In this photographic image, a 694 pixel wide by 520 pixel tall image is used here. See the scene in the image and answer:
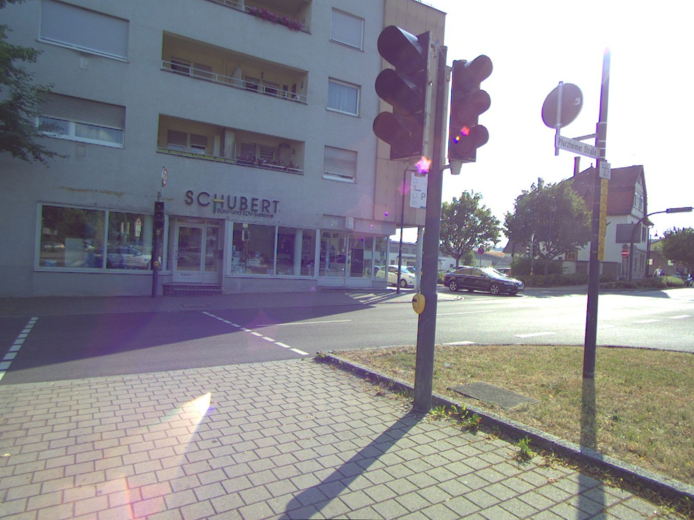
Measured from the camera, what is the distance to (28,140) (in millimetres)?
11089

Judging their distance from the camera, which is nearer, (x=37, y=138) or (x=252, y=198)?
(x=37, y=138)

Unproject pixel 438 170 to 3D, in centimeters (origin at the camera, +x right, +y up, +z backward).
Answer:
(91, 86, -429)

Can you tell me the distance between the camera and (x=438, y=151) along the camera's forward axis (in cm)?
427

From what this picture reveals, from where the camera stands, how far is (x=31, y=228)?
13.0m

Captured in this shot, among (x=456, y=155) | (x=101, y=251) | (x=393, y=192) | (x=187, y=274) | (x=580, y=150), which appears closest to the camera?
(x=456, y=155)

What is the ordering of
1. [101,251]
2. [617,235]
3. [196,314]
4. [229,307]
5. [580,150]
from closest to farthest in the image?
1. [580,150]
2. [196,314]
3. [229,307]
4. [101,251]
5. [617,235]

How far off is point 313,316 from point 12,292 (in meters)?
9.56

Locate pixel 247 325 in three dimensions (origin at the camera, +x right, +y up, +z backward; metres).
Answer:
(-2.21, -1.40, -9.39)

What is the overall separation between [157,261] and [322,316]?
752cm

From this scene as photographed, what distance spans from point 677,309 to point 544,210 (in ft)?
70.0

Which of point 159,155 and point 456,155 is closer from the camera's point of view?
point 456,155

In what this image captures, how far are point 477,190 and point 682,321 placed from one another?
2708 cm

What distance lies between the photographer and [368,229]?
63.5ft

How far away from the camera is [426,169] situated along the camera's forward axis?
433 centimetres

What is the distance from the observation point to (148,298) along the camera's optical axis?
1327cm

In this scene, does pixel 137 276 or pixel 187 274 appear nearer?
pixel 137 276

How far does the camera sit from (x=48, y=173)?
13.1 m

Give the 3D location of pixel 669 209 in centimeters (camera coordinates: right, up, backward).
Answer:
(2556, 387, -3463)

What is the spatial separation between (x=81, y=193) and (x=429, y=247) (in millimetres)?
13360

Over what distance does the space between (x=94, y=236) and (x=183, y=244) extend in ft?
20.7

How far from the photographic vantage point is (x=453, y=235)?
121ft

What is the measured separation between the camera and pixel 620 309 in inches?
600
